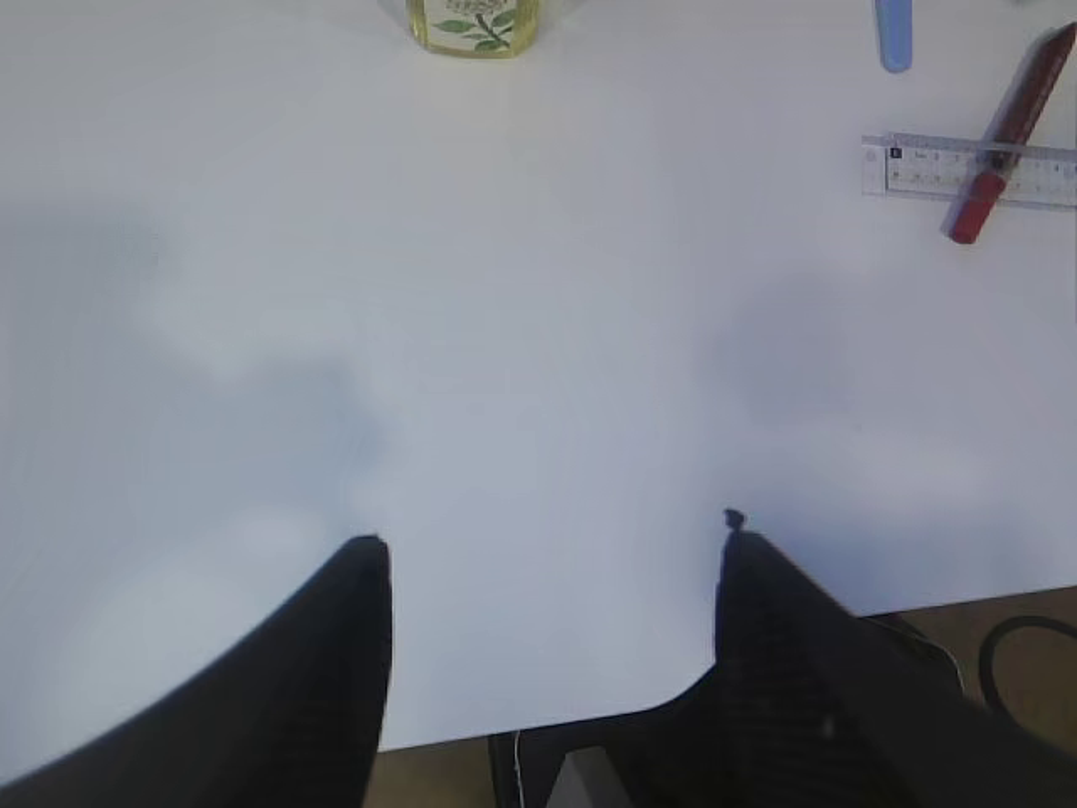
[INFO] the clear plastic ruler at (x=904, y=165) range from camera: 404 mm
